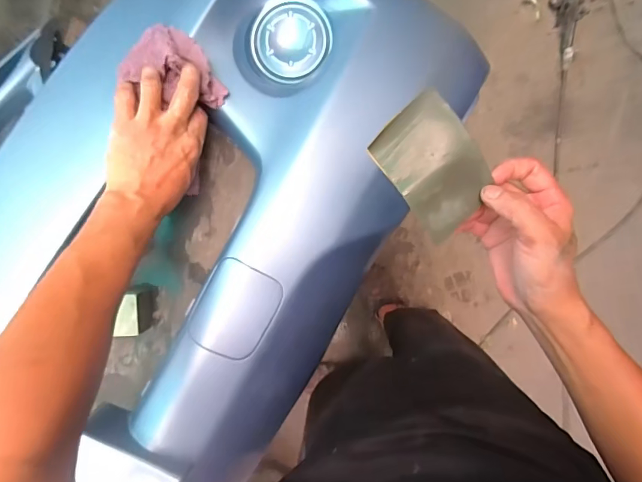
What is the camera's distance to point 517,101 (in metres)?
1.19

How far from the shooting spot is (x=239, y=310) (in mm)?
437

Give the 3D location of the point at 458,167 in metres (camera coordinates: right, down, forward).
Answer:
(0.108, -0.057, 0.319)

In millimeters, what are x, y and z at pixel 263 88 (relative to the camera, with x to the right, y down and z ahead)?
(-64, -171, 471)

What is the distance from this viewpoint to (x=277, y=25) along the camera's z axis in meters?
0.52

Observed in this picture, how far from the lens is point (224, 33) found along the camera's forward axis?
1.602 ft

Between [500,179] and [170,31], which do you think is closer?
[500,179]

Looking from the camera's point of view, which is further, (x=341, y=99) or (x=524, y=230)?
(x=341, y=99)

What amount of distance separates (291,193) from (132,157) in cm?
16.0

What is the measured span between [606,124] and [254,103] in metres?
1.22

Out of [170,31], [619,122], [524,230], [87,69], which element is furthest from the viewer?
[619,122]

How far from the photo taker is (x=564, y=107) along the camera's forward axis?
4.027 feet

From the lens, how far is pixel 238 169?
50.4cm

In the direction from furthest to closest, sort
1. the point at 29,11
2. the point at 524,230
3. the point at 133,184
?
the point at 29,11 > the point at 133,184 > the point at 524,230

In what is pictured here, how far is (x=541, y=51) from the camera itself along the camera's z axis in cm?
121.3

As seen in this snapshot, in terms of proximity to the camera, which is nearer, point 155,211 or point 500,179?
point 500,179

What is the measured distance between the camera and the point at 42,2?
0.92 m

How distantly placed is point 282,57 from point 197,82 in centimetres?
12.3

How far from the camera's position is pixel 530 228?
314mm

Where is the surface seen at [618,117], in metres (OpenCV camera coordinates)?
(0.897, -0.372, 1.199)

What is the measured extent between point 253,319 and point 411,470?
213mm

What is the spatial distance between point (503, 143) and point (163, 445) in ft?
3.88

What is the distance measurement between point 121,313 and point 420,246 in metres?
0.98
